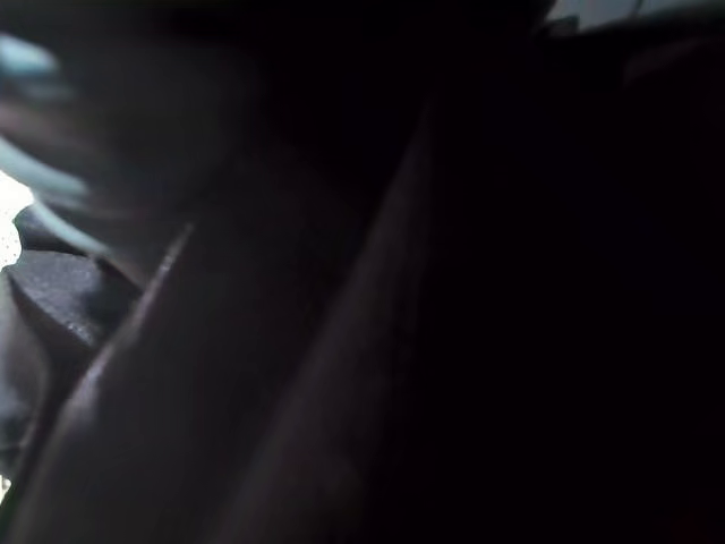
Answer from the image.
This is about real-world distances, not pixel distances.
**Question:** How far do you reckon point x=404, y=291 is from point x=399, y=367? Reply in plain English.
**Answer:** They're about 1.6 cm apart.

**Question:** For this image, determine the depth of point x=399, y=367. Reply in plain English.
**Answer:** Roughly 7.1 cm.

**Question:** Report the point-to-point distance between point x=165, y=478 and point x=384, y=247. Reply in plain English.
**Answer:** That's roughly 5.4 cm.

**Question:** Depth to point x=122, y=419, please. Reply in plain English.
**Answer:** Roughly 5.5 cm from the viewpoint.

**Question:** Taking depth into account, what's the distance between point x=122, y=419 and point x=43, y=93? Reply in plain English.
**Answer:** Just about 5.9 cm.

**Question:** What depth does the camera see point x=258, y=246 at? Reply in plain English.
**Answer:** The camera is 6.8 cm from point x=258, y=246.

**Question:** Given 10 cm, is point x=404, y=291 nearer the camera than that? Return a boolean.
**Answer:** True

